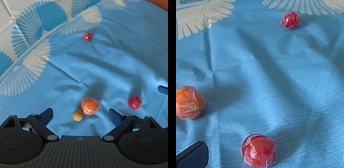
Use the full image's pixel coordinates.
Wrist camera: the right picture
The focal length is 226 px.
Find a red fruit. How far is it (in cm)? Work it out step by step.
Pixel: (259, 151)
Edges: (241, 151), (276, 151)
Size in the image = 276 − 241 = 35 px
Physical size ≈ 3.0 cm
Depth = focal length × physical size ÷ size in the image = 226 × 3.0 ÷ 35 = 19.4 cm
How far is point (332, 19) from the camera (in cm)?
38.0
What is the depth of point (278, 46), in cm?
32.0
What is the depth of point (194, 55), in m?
0.32
